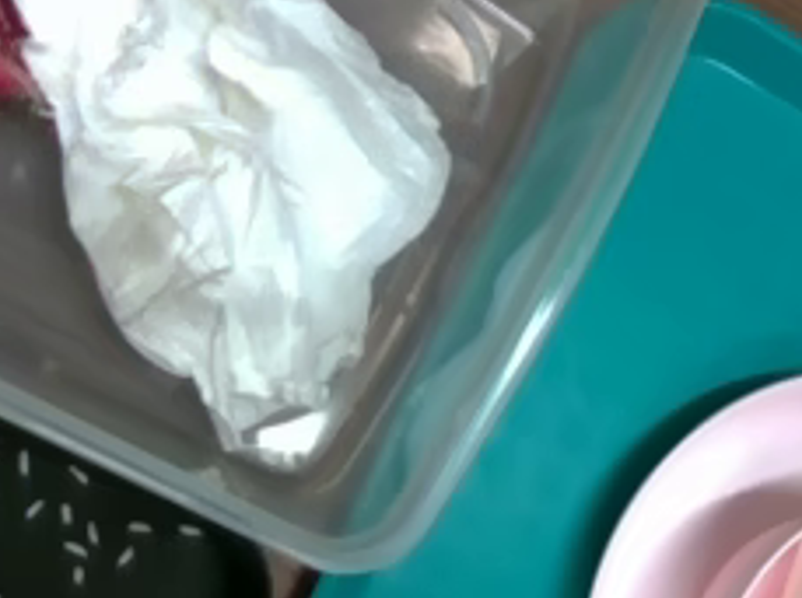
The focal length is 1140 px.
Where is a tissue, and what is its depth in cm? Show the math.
Position in the image: (257, 155)
Edge pixels: (72, 223), (328, 6)
Size in pixels = √((328 - 72)² + (223 - 6)²) = 336 px
Actual size ≈ 8.7 cm
Distance from the camera = focal length · actual size / size in pixels = 1140 · 8.7 / 336 = 29.5 cm
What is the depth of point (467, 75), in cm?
34.9
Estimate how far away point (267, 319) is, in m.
0.304
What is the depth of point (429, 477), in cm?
24.9
